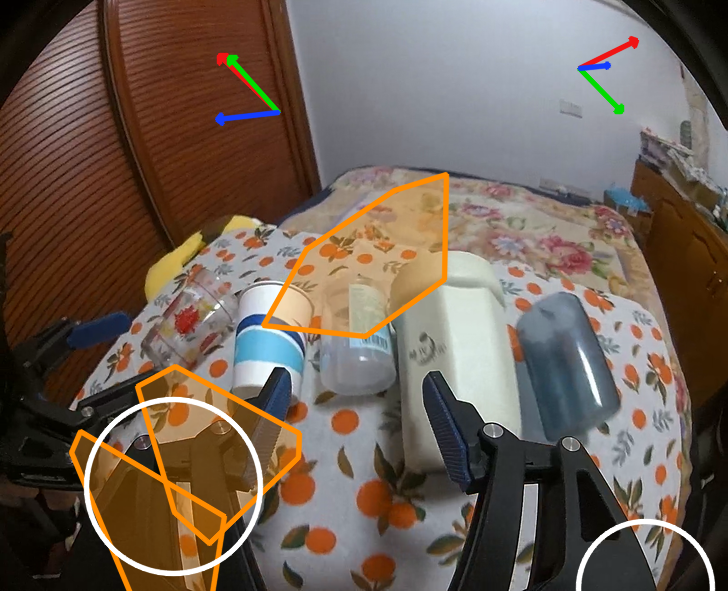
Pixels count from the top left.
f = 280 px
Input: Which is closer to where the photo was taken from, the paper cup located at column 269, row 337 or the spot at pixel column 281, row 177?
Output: The paper cup located at column 269, row 337
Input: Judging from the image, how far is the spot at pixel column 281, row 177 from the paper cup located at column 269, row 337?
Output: 108.6 cm
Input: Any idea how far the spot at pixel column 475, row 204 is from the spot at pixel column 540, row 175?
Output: 115.4 cm
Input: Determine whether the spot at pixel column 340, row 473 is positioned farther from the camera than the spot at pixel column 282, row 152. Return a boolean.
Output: False
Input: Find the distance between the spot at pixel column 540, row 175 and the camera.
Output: 153.3 cm
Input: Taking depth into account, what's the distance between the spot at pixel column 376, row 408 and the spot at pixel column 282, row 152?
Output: 115.7 cm
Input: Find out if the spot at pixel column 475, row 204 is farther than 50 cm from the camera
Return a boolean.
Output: True
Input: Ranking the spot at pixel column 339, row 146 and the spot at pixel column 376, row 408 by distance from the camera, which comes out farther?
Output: The spot at pixel column 339, row 146
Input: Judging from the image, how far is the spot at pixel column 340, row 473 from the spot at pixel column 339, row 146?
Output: 231.8 cm
